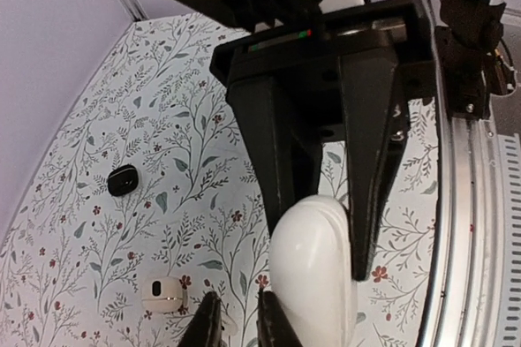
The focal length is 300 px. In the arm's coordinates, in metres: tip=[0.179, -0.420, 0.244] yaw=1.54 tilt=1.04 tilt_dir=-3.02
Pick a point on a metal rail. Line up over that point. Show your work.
Metal rail: pixel (471, 207)
Where the gripper would land: (296, 315)
Offset right in the picture: about 0.225 m
Offset up in the picture: about 0.087 m
Picture right, in the arm's axes = (cos(yaw), sin(yaw)) = (cos(1.54), sin(1.54)) = (0.031, 1.000)
Picture up, in the arm's axes = (-sin(yaw), cos(yaw)) = (-1.000, 0.031)
Move = offset right * picture right + offset up * picture up = 0.225 * (0.031, 1.000) + 0.087 * (-1.000, 0.031) = (-0.080, 0.228) m
New position = tip + move = (0.179, -0.420) + (-0.080, 0.228) = (0.099, -0.192) m
Distance to move = sqrt((-0.080)^2 + 0.228^2) = 0.242 m
Lined up already (within 0.02 m)? 0.242 >= 0.02, so no
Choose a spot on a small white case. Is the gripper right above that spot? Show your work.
Small white case: pixel (164, 291)
Where the gripper would land: (296, 315)
Offset right in the picture: about -0.148 m
Offset up in the picture: about 0.026 m
Picture right, in the arm's axes = (cos(yaw), sin(yaw)) = (cos(1.54), sin(1.54)) = (0.031, 1.000)
Picture up, in the arm's axes = (-sin(yaw), cos(yaw)) = (-1.000, 0.031)
Move = offset right * picture right + offset up * picture up = -0.148 * (0.031, 1.000) + 0.026 * (-1.000, 0.031) = (-0.031, -0.147) m
New position = tip + move = (0.179, -0.420) + (-0.031, -0.147) = (0.148, -0.567) m
Distance to move = sqrt((-0.031)^2 + (-0.147)^2) = 0.150 m
Lined up (within 0.02 m)? 0.150 >= 0.02, so no
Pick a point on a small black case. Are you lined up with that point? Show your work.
Small black case: pixel (122, 179)
Where the gripper would land: (296, 315)
Offset right in the picture: about -0.240 m
Offset up in the picture: about 0.188 m
Picture right, in the arm's axes = (cos(yaw), sin(yaw)) = (cos(1.54), sin(1.54)) = (0.031, 1.000)
Picture up, in the arm's axes = (-sin(yaw), cos(yaw)) = (-1.000, 0.031)
Move = offset right * picture right + offset up * picture up = -0.240 * (0.031, 1.000) + 0.188 * (-1.000, 0.031) = (-0.195, -0.234) m
New position = tip + move = (0.179, -0.420) + (-0.195, -0.234) = (-0.016, -0.654) m
Distance to move = sqrt((-0.195)^2 + (-0.234)^2) = 0.305 m
Lined up (within 0.02 m)? 0.305 >= 0.02, so no
